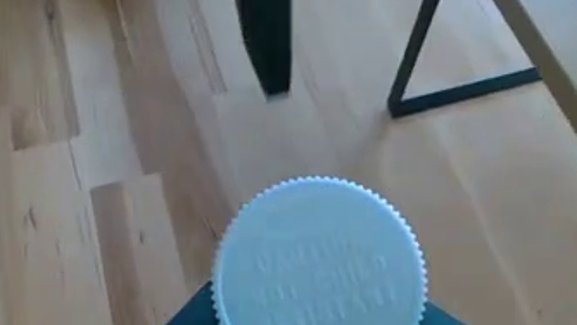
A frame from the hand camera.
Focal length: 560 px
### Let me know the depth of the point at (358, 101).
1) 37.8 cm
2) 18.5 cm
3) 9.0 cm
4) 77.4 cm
1

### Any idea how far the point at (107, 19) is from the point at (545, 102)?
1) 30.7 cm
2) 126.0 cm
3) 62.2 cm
1

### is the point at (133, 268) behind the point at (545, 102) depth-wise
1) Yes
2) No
2

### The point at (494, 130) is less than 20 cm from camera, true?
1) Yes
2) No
2

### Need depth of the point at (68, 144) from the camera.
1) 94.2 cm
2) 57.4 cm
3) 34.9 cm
3

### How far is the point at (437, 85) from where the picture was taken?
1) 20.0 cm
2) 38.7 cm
2

